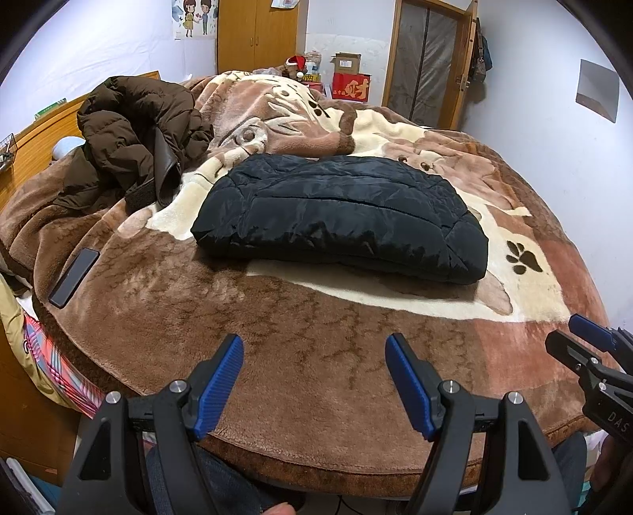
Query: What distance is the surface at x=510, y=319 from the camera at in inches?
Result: Roughly 13.1 in
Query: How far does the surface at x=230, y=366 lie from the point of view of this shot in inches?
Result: Roughly 3.8 in
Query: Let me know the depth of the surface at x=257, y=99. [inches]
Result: Roughly 24.2 in
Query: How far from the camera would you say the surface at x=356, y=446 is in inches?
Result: Roughly 8.1 in
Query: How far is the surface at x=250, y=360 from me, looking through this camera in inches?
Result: Roughly 10.4 in
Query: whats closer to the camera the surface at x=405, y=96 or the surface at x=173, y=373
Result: The surface at x=173, y=373
